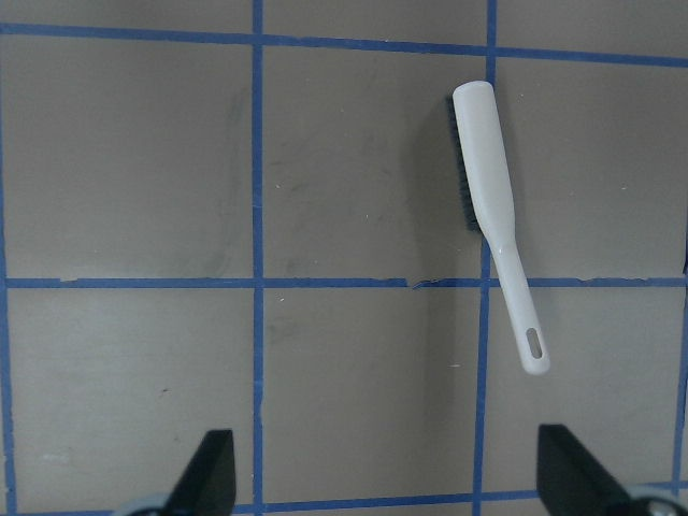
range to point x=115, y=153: 19 inches.
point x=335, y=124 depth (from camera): 20 inches.
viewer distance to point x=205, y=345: 20 inches.
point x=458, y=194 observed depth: 21 inches.
